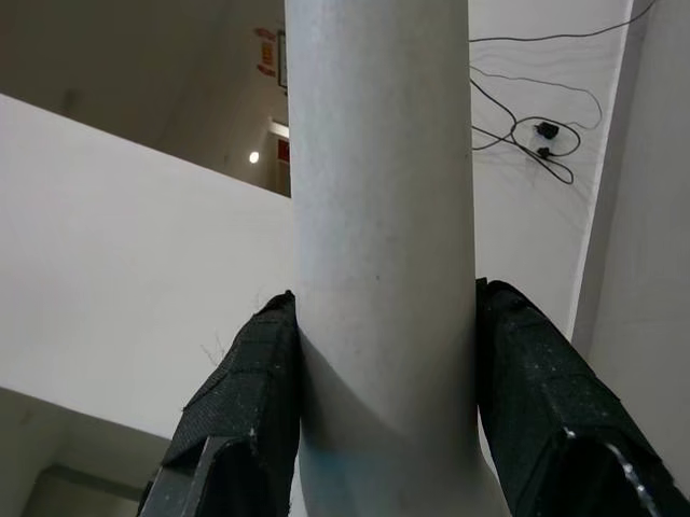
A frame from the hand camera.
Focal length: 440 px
Question: Report the point-to-point distance between the point at <354, 278> and the point at <345, 495>. Answer in centimetres. Roughly is fine.
Answer: 4

Question: I'd like the distance from the camera to the point at <359, 437>. Answer in centimetres. Roughly is fine.
Answer: 8

Question: The point at <398, 366> is how far from the camera, in centimetres? Roughly is fine.
Answer: 8

Question: Need depth of the point at <566, 393> from the camera. Answer in centimetres. Roughly is fine.
Answer: 6

